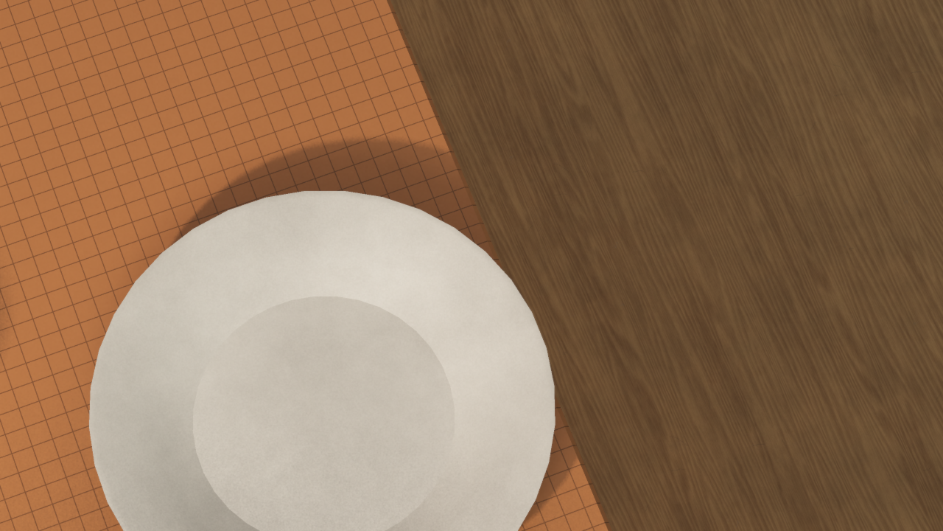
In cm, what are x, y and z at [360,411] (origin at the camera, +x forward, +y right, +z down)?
(126.4, -4.8, 6.4)

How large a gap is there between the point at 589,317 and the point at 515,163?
0.122 m

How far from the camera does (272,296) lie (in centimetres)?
128.1

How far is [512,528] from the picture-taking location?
1.227 m

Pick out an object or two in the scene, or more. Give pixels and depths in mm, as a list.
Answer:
- plate [322, 377]: 1269 mm

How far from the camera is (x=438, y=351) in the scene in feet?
4.178

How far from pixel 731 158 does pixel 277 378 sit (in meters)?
0.779

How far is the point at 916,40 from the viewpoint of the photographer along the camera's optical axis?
2026 mm

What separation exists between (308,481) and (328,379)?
1.86 inches

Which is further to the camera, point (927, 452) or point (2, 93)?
point (927, 452)

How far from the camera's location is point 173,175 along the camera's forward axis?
1307 mm

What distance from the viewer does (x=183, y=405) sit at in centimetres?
126.2

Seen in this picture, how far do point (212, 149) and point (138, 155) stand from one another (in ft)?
0.111

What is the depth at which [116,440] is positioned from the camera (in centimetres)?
124.2

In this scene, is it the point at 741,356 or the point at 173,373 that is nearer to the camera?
the point at 173,373

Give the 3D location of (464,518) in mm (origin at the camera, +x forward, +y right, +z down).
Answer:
(1239, -3, 108)

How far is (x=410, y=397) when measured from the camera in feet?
4.156
